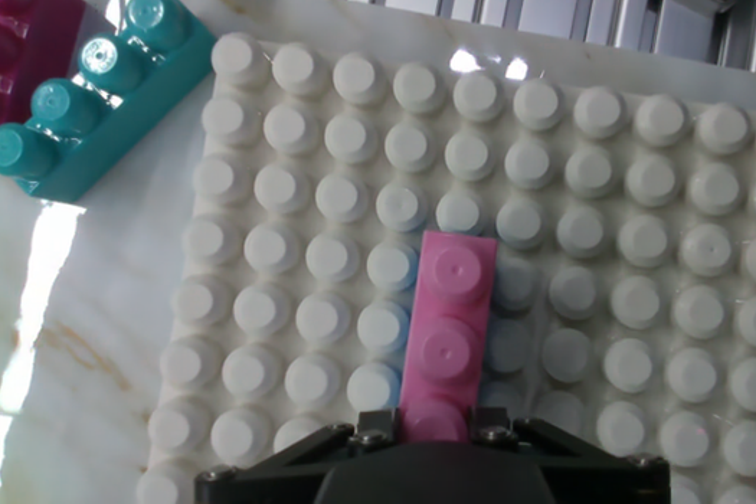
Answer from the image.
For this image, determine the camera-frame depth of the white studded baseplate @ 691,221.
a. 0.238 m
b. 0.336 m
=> b
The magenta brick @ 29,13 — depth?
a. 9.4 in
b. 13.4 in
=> b
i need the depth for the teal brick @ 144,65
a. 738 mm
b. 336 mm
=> b
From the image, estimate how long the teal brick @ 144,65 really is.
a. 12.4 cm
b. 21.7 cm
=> a
